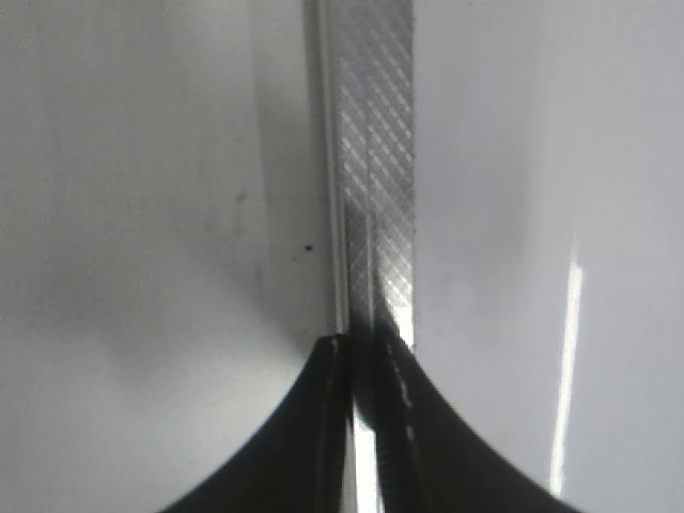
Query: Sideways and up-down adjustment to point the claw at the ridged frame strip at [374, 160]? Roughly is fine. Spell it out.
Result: Zero centimetres right; five centimetres up.
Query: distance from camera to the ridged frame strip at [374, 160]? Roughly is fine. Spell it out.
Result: Ten centimetres.
